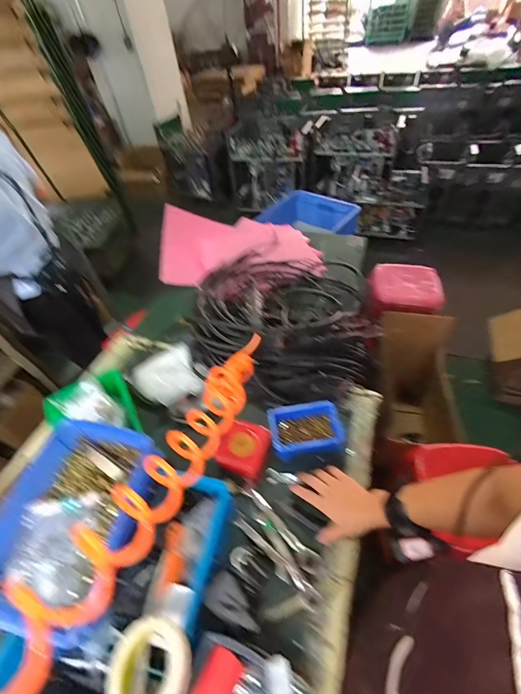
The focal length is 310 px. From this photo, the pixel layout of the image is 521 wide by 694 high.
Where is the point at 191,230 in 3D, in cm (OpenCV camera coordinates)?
(-25.4, -43.4, 116.8)

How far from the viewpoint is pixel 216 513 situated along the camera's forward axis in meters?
0.593

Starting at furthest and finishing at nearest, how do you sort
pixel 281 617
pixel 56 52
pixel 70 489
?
pixel 56 52 > pixel 70 489 > pixel 281 617

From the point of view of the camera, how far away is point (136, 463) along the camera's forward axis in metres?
0.604

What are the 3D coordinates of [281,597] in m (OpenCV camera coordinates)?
(0.036, 0.431, 0.541)

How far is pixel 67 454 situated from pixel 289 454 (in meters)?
0.452

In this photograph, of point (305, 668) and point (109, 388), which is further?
point (109, 388)

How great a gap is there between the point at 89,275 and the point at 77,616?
68.54 inches

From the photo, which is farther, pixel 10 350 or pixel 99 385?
pixel 10 350

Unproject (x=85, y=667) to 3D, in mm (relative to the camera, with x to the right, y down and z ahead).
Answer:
(-272, 499, 489)

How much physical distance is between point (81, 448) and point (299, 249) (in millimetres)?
950

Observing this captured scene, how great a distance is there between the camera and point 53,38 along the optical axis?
6.046 ft

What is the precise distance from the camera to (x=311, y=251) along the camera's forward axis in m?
1.186

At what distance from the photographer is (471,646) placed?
0.616ft

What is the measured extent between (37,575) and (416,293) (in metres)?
1.558

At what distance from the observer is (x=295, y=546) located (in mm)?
590

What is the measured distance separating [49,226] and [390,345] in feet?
4.638

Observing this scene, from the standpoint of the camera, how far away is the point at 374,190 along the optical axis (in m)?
2.337

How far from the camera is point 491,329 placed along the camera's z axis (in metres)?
1.492

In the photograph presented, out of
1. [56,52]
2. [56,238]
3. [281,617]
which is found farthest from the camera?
[56,52]

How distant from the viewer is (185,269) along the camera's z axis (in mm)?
1086

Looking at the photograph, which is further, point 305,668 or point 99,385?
point 99,385

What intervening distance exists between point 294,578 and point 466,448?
24.97 inches
